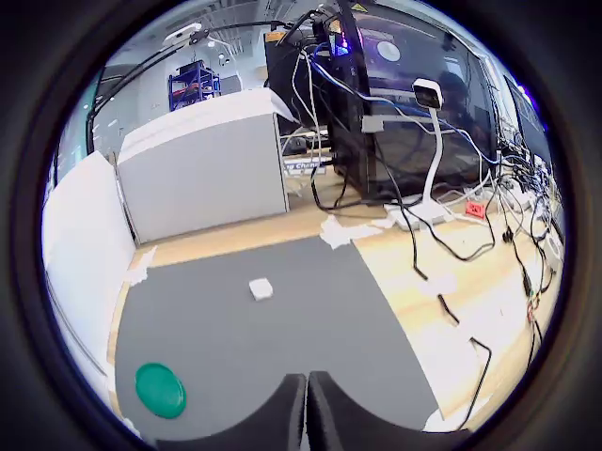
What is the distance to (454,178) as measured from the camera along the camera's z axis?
500 mm

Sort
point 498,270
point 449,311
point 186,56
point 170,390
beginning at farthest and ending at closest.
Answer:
point 186,56 → point 498,270 → point 449,311 → point 170,390

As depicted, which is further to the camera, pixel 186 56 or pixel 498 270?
pixel 186 56

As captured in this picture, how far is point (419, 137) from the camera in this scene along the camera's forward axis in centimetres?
42.7

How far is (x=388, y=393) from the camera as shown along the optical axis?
18.7 centimetres

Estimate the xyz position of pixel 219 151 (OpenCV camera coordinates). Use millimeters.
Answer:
(-142, -138, 413)

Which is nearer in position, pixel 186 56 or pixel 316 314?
pixel 316 314

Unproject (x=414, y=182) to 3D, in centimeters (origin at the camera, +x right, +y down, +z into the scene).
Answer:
(22.0, -10.1, 48.3)

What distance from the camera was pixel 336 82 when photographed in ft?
1.194

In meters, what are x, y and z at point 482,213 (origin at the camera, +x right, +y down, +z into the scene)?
(0.364, -0.040, 0.411)

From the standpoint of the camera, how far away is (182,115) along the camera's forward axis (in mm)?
391

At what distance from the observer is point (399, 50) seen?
312 mm

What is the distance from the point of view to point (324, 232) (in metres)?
0.431

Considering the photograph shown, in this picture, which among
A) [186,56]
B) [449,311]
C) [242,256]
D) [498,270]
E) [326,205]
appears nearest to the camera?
[449,311]

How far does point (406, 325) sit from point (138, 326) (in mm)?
358

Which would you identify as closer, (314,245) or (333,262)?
(333,262)

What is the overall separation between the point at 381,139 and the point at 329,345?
1.121 feet

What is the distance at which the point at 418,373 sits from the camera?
0.646 ft

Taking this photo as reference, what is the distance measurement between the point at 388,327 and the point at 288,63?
51.3cm

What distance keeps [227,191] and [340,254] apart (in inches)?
9.02

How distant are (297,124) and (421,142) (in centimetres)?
25.1

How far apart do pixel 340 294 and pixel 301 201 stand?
0.873 ft

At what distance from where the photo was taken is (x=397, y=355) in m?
0.224
